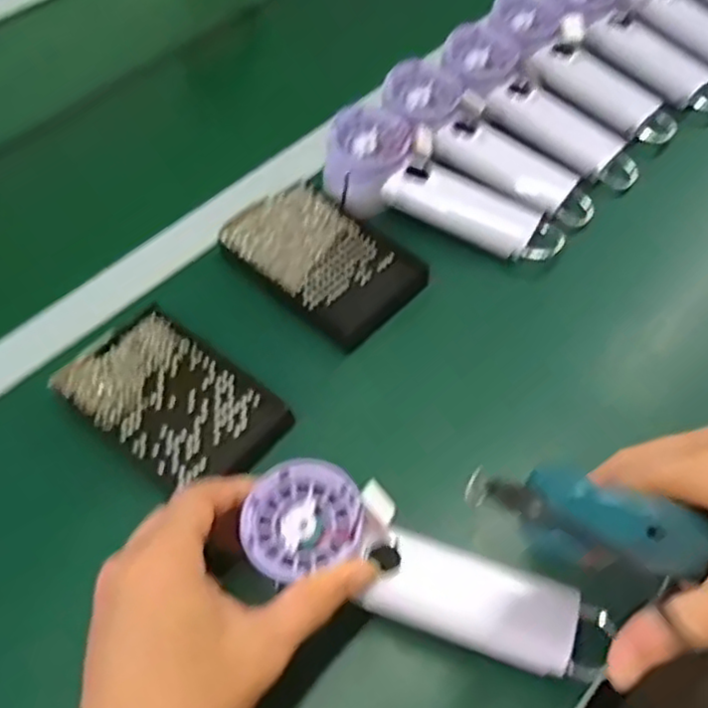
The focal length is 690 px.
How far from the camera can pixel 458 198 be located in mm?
533

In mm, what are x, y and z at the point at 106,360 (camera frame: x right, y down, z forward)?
(-168, 4, 470)

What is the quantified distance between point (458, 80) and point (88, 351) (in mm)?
365

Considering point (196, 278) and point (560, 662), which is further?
point (196, 278)

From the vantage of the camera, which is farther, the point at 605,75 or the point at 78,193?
the point at 78,193

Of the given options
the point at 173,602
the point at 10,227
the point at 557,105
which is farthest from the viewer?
the point at 10,227

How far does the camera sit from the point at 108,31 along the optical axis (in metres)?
1.265

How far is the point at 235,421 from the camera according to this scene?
0.445m

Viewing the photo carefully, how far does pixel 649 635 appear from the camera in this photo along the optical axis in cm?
29.8

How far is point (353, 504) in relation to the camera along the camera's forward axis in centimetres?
36.5

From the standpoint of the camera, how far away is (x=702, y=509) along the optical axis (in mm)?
301

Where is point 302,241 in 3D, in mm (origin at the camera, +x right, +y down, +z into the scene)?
(-39, -85, 524)

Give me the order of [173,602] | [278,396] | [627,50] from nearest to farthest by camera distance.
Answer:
[173,602] < [278,396] < [627,50]

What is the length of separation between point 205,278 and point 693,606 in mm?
368

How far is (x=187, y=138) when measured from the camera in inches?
56.22

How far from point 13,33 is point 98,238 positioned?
367mm

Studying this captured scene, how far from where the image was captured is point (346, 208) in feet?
1.805

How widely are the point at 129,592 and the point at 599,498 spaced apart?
21.0cm

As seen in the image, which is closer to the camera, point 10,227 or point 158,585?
point 158,585

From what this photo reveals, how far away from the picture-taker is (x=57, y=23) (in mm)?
1197

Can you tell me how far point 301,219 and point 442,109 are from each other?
151 millimetres

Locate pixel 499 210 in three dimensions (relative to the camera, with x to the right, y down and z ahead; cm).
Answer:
(11.2, -11.0, 53.2)

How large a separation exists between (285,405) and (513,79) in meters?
0.358
